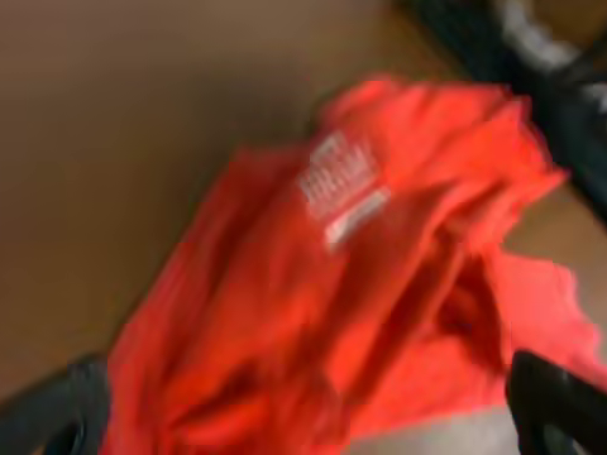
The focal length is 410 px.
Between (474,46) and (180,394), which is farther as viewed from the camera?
(474,46)

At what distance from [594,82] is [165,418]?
35.8 centimetres

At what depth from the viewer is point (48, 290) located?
29.1 centimetres

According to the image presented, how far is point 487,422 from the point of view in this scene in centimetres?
32.8

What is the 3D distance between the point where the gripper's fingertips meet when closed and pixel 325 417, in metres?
0.201

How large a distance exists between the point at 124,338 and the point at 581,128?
2.082 ft

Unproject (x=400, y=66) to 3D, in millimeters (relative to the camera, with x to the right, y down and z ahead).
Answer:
(146, -243, 614)

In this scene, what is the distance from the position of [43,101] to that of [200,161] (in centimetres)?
15.3

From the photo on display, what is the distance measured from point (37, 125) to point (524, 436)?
0.420 meters

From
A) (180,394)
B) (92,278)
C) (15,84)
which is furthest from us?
(15,84)

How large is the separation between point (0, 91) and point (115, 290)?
0.230 m

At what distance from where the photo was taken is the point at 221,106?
449 mm

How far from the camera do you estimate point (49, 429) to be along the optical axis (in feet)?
0.246

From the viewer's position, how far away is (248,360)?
0.920 feet

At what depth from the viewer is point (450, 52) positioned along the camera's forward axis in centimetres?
65.8

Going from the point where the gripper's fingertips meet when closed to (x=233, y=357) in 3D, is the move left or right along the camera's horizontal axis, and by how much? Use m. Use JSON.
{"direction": "left", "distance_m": 0.049}

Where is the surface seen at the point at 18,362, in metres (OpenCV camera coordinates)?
(-0.181, 0.085, 0.261)

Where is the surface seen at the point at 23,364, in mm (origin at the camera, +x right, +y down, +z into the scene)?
(-177, 87, 261)

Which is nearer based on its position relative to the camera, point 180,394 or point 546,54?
point 180,394

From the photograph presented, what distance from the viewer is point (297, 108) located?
48.6cm

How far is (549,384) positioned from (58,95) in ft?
1.476

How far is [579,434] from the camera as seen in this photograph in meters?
0.070

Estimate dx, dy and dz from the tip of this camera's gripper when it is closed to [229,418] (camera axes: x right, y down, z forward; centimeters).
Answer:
(-4.8, 8.9, 16.8)

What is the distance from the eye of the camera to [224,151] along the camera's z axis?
16.30 inches

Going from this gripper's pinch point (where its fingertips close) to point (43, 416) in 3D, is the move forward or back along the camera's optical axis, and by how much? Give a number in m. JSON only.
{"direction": "back", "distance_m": 0.022}

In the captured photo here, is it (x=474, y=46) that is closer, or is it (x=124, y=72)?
(x=124, y=72)

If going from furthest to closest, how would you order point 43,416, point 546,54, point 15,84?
1. point 546,54
2. point 15,84
3. point 43,416
